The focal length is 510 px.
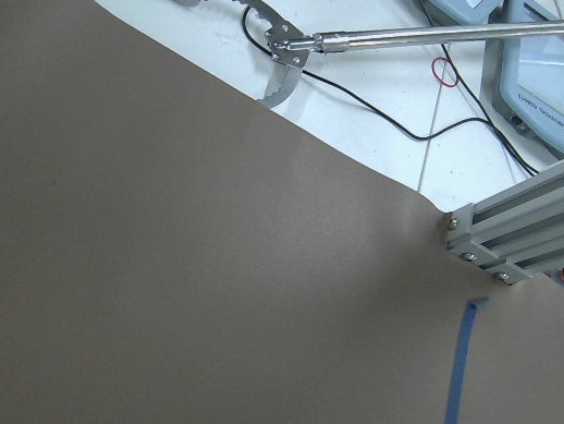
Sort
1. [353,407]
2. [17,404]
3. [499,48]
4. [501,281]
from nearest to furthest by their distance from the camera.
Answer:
[17,404] → [353,407] → [501,281] → [499,48]

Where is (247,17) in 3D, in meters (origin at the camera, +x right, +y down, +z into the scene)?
(-0.034, -0.193, 0.506)

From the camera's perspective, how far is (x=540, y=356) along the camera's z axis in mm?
376

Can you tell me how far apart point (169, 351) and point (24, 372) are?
0.066 meters

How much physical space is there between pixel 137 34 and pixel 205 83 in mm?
50

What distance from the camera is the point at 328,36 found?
0.500 metres

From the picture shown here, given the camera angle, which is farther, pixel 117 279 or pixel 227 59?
pixel 227 59

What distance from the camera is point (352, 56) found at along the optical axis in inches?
21.97

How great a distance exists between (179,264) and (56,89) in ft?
0.389

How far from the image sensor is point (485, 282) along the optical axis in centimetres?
37.3

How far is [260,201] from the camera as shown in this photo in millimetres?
315

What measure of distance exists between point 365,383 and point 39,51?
269 millimetres

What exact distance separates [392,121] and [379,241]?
0.242 meters

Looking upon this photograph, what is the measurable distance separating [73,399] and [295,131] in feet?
0.687

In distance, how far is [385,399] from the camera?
30.6 cm

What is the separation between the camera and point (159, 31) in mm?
451

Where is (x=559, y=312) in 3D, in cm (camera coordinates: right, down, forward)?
(22.0, 8.0, 40.1)

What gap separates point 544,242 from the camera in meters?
0.325

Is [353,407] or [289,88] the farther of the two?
[289,88]

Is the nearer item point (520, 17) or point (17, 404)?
point (17, 404)

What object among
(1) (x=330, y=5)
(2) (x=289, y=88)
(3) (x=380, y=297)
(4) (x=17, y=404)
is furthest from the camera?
(1) (x=330, y=5)

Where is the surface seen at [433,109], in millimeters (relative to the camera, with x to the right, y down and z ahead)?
(176, -119, 587)

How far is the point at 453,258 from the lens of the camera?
0.367m
